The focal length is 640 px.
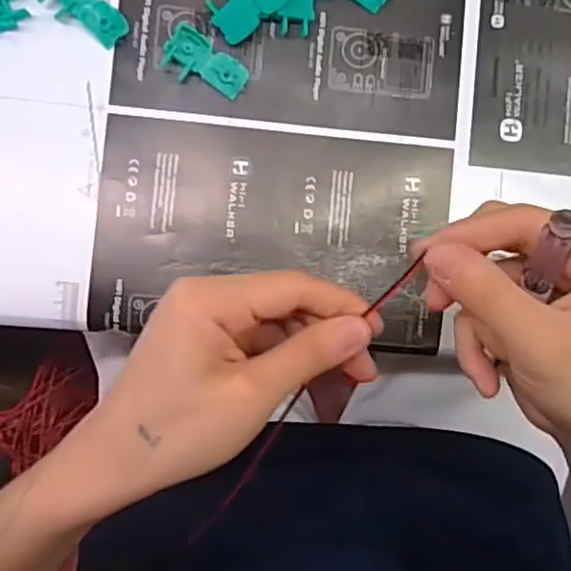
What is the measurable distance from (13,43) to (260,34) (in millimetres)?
124

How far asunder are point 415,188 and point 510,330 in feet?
0.425

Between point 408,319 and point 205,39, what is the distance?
180 millimetres

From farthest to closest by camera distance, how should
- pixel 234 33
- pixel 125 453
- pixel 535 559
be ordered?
pixel 535 559 > pixel 234 33 > pixel 125 453

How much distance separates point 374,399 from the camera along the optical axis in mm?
519

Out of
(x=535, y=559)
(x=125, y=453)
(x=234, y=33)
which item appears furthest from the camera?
(x=535, y=559)

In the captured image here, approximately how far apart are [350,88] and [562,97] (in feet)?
0.387

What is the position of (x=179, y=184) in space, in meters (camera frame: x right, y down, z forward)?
(-0.054, -0.052, 0.332)

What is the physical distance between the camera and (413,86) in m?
0.333

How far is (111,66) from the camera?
33.2 centimetres

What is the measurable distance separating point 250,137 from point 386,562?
0.218 m

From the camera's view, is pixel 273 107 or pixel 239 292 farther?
pixel 273 107

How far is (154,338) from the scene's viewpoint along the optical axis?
0.245m

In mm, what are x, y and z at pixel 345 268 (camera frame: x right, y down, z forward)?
(32, -9, 336)

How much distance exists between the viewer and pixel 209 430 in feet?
0.771

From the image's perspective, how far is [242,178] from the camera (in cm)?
33.4

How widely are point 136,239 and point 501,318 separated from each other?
0.190 m

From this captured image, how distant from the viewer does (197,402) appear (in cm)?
23.4

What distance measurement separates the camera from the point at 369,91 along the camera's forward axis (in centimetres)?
33.4

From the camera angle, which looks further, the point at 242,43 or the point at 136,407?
the point at 242,43

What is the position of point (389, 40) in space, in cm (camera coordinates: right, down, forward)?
(5.6, -13.1, 33.4)

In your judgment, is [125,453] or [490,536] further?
[490,536]

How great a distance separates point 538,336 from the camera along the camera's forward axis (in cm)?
22.1
